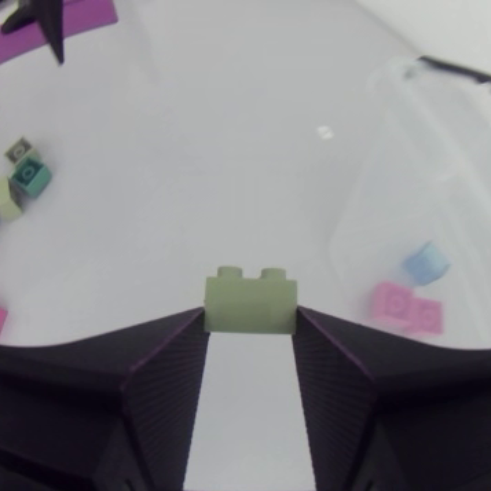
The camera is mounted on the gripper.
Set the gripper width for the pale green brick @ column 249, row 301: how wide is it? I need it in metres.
0.018 m
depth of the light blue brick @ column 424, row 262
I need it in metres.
0.146 m
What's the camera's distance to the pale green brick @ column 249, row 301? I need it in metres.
0.100 m
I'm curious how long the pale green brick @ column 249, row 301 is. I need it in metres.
0.030 m
